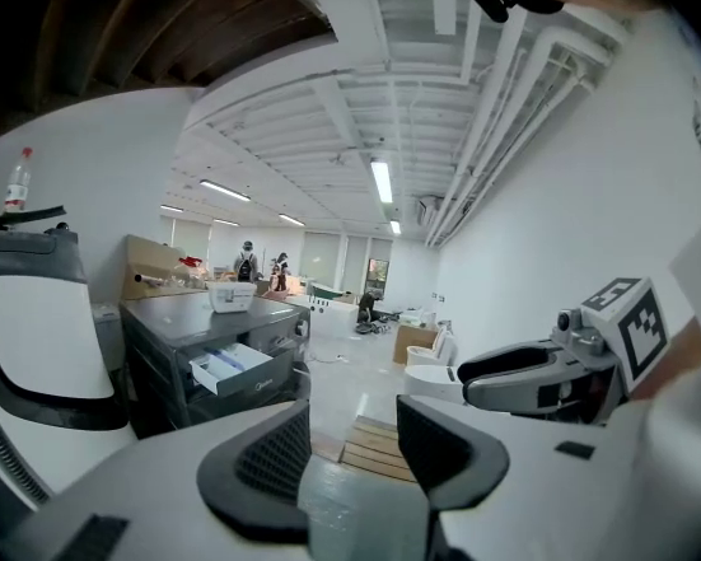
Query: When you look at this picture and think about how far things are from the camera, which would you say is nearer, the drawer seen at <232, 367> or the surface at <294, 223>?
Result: The drawer seen at <232, 367> is nearer the lens.
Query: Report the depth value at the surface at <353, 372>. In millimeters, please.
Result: 2397 mm.
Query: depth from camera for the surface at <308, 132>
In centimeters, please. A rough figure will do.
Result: 200 cm from the camera.
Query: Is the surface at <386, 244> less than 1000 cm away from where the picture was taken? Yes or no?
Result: yes
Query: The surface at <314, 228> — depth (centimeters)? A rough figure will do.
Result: Depth: 522 cm.
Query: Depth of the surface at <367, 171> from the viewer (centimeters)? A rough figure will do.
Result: Depth: 238 cm.
